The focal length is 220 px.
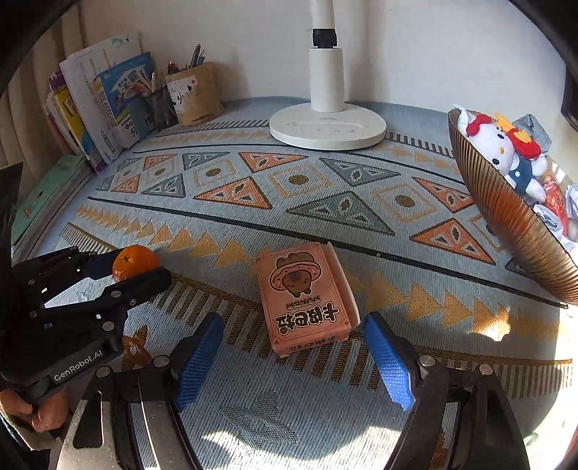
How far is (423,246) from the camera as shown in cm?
14.6

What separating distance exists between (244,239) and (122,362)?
13.6cm

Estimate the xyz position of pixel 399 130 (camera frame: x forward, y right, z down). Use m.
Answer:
(0.258, 0.157, -0.181)

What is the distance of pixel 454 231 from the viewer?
15.1 centimetres

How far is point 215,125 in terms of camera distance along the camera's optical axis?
32.2cm

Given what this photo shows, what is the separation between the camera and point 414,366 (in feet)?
0.220

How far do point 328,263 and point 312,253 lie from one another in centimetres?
1.1

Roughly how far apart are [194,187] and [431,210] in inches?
9.30

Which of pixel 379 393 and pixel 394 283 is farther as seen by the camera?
pixel 394 283

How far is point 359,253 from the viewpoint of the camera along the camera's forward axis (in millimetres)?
148

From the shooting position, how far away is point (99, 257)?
0.124 meters

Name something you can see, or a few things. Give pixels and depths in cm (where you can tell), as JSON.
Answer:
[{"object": "pink card box", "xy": [305, 300], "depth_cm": 11.2}, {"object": "ribbed copper bowl", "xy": [513, 224]}]

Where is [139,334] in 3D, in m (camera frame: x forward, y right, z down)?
(0.126, -0.110, 0.057)

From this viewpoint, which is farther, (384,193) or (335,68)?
(335,68)

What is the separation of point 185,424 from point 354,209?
0.641 ft

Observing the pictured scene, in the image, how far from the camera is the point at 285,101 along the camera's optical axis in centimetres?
33.8

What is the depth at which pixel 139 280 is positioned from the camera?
11.8 cm
